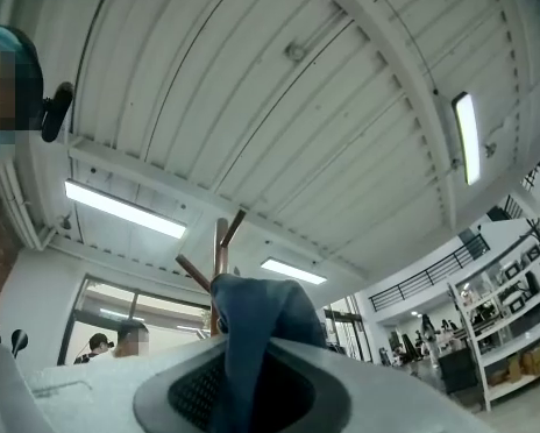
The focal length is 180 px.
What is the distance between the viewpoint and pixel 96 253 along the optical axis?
75.20 inches

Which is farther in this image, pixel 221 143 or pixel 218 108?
pixel 221 143

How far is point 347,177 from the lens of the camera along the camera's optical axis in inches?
68.68

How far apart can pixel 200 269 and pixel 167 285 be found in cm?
70.7

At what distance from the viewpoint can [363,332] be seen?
16.235 ft

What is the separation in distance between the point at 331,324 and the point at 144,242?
17.069 feet

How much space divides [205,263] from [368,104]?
8.813ft

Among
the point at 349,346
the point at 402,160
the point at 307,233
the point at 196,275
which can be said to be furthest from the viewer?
the point at 349,346

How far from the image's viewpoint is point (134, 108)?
105.7cm

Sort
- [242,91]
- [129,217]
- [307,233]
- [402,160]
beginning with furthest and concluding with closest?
[307,233]
[402,160]
[129,217]
[242,91]

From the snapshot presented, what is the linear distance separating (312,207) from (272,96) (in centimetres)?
117.8

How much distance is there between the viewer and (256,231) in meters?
1.847

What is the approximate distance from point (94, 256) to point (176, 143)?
224.4cm

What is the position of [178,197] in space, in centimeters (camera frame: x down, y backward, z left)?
(-19.1, -144.7, 79.8)

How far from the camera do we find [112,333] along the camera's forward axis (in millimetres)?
1603

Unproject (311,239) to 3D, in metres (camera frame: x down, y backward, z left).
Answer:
(0.298, -2.354, -0.563)

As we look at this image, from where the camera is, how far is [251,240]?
7.335 ft

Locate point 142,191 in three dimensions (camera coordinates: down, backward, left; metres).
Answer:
(-0.298, -1.530, 1.263)

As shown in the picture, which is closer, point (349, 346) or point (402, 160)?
point (402, 160)

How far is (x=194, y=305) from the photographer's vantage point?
2.718 meters

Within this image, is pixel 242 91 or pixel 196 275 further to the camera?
pixel 242 91

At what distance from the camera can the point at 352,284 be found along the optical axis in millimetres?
3292

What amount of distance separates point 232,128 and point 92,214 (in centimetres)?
195.3
